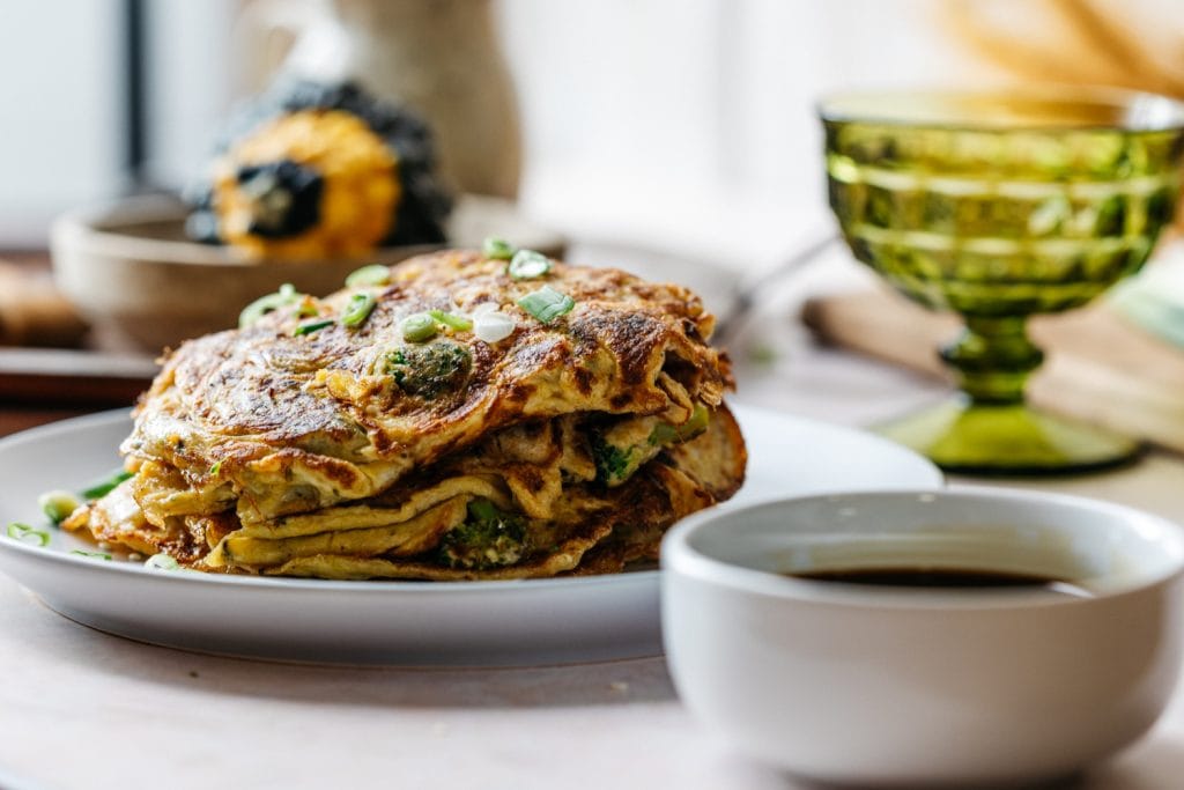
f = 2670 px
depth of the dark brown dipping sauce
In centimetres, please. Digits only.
51.4

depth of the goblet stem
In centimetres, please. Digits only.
75.7

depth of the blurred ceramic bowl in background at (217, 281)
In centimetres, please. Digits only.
76.9

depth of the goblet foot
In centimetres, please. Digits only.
74.0

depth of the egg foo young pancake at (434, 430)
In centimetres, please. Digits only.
53.9

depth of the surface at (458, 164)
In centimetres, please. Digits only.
99.2

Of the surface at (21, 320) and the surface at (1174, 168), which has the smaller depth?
surface at (1174, 168)

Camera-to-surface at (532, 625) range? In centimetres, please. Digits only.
52.6

